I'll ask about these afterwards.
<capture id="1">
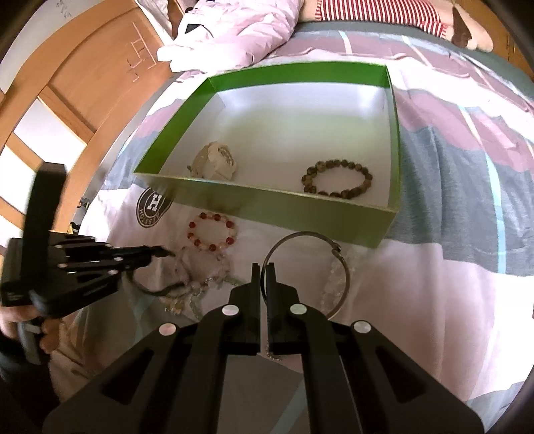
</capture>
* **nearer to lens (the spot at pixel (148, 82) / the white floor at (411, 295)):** The white floor at (411, 295).
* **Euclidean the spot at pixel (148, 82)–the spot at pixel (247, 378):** 76.7 centimeters.
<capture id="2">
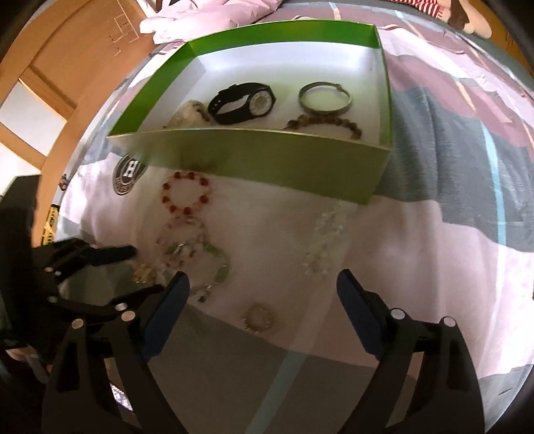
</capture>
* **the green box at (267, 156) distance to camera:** 13.3 centimeters.
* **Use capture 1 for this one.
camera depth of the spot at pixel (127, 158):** 40.8 centimeters.
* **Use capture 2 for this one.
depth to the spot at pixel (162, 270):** 17.9 centimeters.
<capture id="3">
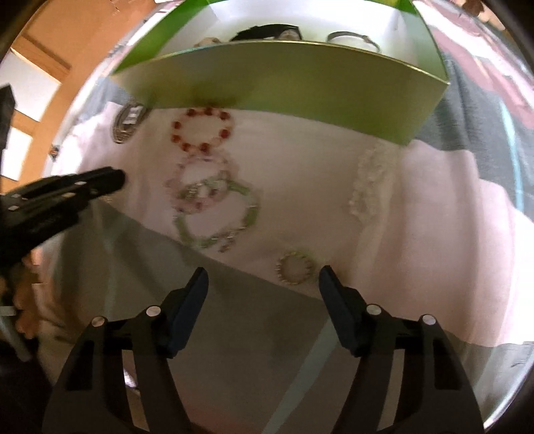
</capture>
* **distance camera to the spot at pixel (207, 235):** 14.3 centimeters.
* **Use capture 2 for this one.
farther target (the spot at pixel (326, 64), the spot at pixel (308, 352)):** The spot at pixel (326, 64).
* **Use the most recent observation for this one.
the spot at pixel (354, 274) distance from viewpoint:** 11.6 centimeters.
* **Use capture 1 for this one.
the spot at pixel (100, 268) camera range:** 13.5 centimeters.
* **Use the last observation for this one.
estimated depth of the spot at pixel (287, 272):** 12.6 centimeters.
